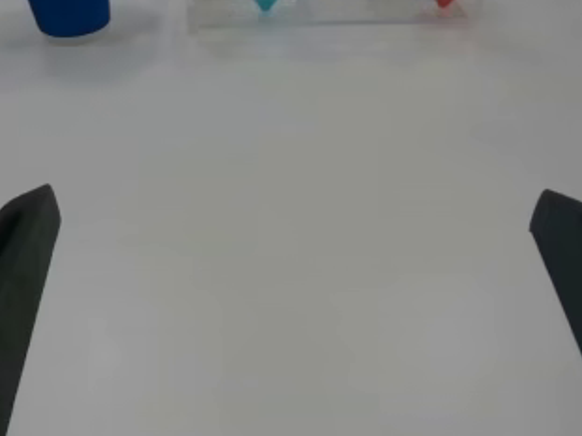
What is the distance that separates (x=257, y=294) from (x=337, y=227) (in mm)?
64

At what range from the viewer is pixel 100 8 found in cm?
46.9

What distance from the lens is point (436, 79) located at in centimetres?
44.4

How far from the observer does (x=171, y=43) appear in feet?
1.565

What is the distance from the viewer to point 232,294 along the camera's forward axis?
0.289 meters

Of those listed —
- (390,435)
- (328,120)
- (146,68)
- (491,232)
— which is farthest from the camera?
(146,68)

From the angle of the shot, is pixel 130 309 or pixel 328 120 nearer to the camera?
pixel 130 309

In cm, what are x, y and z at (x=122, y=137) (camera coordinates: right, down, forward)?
(-10.8, -5.1, 38.2)

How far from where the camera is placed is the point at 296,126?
39.5cm

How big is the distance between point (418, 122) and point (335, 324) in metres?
0.178

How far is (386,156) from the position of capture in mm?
375

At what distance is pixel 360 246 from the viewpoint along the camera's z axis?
0.316 metres

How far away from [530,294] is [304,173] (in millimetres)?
139

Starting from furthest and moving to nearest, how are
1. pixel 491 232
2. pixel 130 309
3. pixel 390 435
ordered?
pixel 491 232 > pixel 130 309 > pixel 390 435

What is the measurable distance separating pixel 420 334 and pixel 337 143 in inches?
5.87

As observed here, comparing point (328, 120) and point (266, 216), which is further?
point (328, 120)

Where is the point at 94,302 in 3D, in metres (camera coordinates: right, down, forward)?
(-0.094, 0.040, 0.283)

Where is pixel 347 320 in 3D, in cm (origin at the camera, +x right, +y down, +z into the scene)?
(2.5, 4.7, 28.0)

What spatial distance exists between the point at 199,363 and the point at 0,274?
0.164 metres

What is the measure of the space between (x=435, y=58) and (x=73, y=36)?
11.08 inches

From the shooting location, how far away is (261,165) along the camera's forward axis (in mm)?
365

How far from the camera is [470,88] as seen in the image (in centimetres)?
43.6

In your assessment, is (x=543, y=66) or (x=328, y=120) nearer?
(x=328, y=120)
